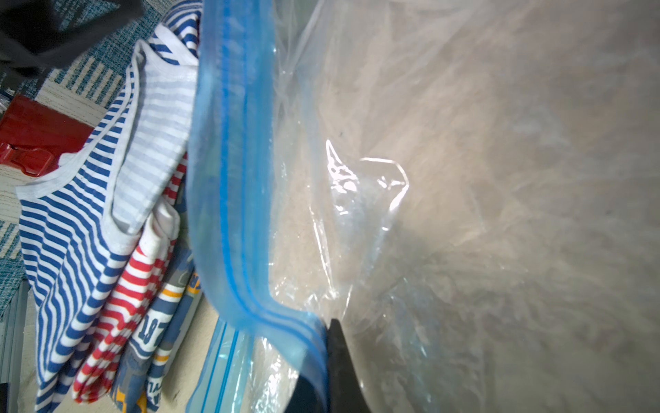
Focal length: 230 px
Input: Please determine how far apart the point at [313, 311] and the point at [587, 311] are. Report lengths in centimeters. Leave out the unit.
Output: 10.7
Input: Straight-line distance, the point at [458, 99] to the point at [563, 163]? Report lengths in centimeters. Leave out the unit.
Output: 4.9
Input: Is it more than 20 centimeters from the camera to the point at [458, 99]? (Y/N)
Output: N.
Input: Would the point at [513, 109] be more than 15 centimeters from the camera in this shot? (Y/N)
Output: N.
